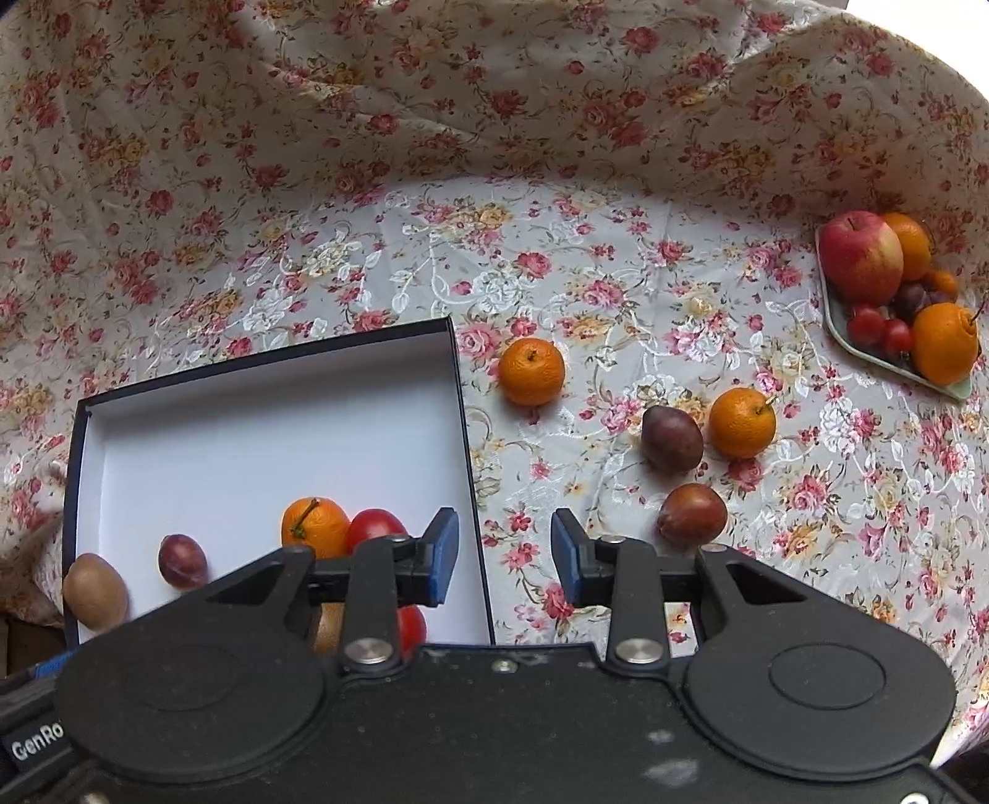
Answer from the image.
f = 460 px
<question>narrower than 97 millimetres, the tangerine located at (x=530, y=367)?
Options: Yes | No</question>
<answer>Yes</answer>
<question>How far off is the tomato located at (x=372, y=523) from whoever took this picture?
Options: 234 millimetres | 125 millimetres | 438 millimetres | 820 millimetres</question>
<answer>234 millimetres</answer>
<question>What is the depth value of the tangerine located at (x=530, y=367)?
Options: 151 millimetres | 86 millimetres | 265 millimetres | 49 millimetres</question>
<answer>265 millimetres</answer>
